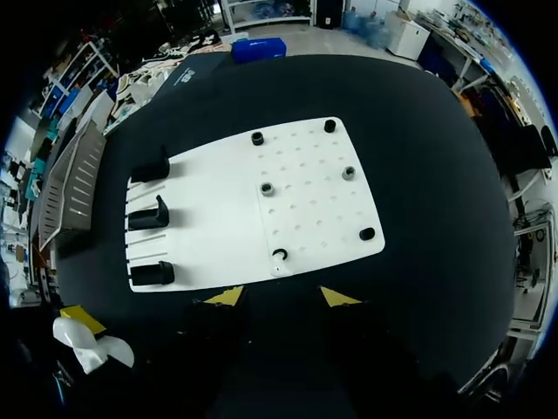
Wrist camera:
**Question:** Can you measure the point at 299,251 to the small holder at 279,251? (in cm)
**Answer:** Around 2.1 cm.

**Question:** Can you measure the point at 296,162 to the point at 304,152? (in cm)
**Answer:** Around 1.6 cm.

**Question:** Can you measure the point at 337,221 to the point at 228,151? (in cm)
**Answer:** Around 13.5 cm.

**Question:** Can you measure the point at 199,91 to the point at 427,266? (in cm)
**Answer:** Around 41.3 cm.

**Question:** Of the point at 296,162 and the small holder at 279,251, which sits deeper in the scene?
**Answer:** The point at 296,162.

**Question:** between the point at 304,152 and the point at 199,91 which is further from camera
**Answer:** The point at 199,91.

**Question:** Camera-to-point at 427,266 range? (in cm)
**Answer:** Around 15.4 cm.

